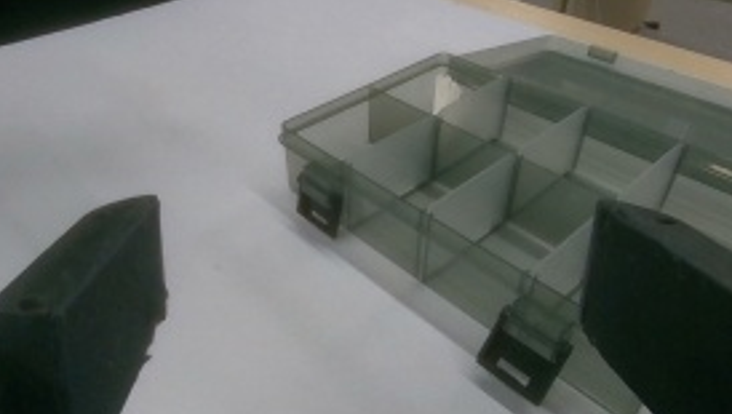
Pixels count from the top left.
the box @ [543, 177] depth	27 cm
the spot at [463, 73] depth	36 cm
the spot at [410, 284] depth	26 cm
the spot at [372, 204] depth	26 cm
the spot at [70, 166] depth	34 cm
